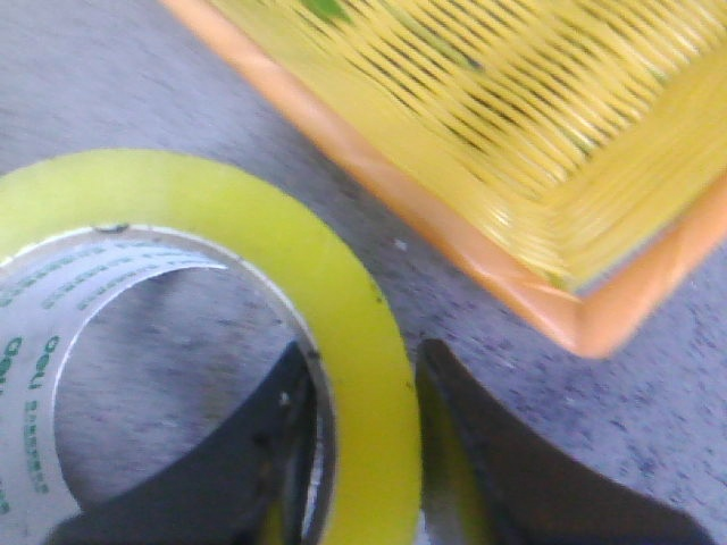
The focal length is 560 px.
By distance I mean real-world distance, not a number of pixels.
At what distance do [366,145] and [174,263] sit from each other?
0.060 meters

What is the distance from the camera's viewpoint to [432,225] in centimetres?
15.1

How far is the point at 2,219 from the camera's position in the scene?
0.104 meters

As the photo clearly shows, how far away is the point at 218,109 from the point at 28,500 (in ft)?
0.503

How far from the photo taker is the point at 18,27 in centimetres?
25.0

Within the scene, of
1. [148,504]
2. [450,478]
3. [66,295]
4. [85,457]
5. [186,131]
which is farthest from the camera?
[186,131]

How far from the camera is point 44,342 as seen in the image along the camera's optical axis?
0.142 meters

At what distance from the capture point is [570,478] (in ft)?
0.212

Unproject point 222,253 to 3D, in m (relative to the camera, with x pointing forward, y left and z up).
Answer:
(0.104, 0.026, -0.001)

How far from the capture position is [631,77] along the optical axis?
0.691ft

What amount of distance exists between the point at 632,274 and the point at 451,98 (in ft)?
0.331

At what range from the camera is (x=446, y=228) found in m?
0.150

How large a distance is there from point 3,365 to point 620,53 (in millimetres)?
222

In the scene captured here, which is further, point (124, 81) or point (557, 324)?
point (124, 81)

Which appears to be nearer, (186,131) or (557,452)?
(557,452)

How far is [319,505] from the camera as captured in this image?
0.312 ft

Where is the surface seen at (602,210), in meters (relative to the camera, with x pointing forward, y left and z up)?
(0.170, -0.072, 0.012)

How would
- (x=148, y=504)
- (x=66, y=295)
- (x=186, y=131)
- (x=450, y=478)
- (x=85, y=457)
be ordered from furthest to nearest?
(x=186, y=131)
(x=85, y=457)
(x=66, y=295)
(x=450, y=478)
(x=148, y=504)

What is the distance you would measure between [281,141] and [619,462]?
0.172 m

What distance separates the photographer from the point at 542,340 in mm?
204

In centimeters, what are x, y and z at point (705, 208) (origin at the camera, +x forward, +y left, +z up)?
(14.3, -8.6, 1.0)

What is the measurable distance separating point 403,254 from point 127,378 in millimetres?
115

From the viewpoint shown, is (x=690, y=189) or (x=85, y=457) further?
(x=85, y=457)
